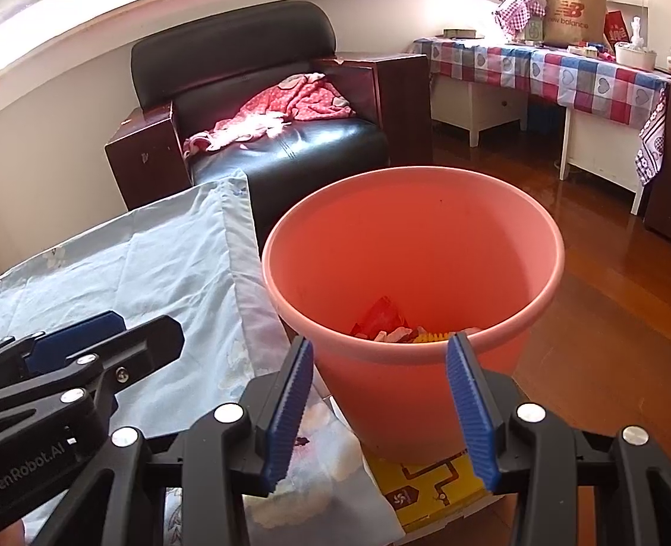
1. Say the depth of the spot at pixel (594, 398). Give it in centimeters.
59.2 cm
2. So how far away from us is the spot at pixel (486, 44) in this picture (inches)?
50.5 in
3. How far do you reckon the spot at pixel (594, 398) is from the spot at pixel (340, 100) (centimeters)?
113.8 cm
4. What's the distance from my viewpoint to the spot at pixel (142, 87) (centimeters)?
107.9 cm
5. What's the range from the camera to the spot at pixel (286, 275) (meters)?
0.292 m
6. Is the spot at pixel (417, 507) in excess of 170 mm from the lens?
Yep
